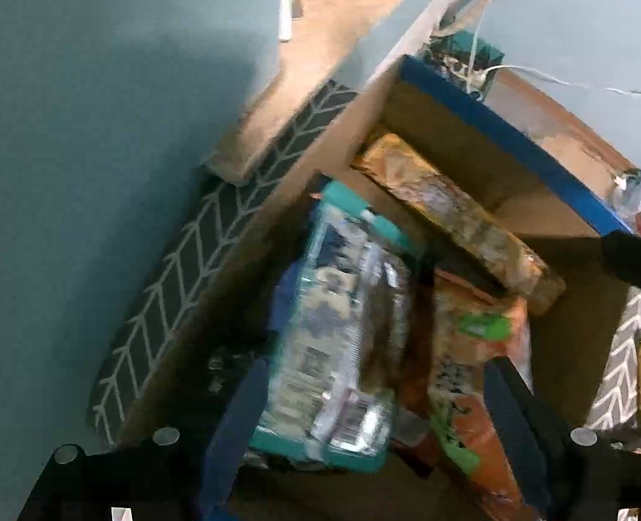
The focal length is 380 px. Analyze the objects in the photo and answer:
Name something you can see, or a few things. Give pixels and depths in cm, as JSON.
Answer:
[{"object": "long yellow-orange packet", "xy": [455, 211], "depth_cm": 27.6}, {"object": "grey chevron-patterned mat", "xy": [172, 291], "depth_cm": 27.9}, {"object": "blue-edged cardboard box", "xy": [498, 143], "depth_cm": 23.0}, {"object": "teal-and-white snack pack", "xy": [332, 340], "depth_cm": 19.2}]

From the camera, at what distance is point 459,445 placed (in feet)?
0.592

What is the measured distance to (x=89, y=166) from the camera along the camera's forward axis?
6.07 inches

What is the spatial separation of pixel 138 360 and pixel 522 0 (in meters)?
1.319

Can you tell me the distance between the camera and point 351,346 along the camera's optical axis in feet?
0.641

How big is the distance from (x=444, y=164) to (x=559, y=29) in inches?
43.21

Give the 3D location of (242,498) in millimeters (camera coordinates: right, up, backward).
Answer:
(-54, -148, -200)

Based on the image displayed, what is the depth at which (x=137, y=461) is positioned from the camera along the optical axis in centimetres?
7.0

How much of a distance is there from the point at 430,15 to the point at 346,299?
3.167 feet

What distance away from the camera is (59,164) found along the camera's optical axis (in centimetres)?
13.3

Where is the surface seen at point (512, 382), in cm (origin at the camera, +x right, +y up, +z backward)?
(5.1, -3.3, -8.8)

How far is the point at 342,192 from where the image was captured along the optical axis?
23.7cm

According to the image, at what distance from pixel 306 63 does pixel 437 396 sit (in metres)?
0.278

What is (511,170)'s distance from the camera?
0.796 ft

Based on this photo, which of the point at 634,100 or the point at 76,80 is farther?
the point at 634,100

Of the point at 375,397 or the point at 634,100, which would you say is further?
the point at 634,100

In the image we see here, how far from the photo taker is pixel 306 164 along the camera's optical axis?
202 mm

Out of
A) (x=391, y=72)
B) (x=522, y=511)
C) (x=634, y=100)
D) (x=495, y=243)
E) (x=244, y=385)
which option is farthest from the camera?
(x=634, y=100)
